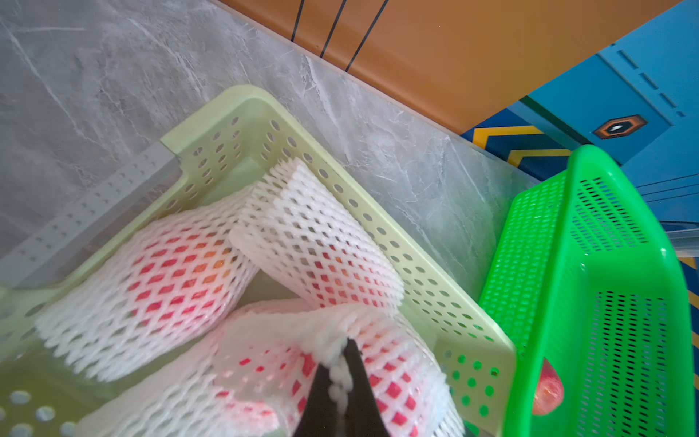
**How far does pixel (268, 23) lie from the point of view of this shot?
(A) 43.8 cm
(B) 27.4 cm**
B

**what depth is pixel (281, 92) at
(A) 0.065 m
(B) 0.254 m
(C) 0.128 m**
B

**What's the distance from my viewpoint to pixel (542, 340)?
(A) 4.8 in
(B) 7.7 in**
B

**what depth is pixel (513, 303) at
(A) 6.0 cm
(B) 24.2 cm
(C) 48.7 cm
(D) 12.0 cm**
B

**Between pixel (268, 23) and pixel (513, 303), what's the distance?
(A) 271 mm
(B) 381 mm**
B

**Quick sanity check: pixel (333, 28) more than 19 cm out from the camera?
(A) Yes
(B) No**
A

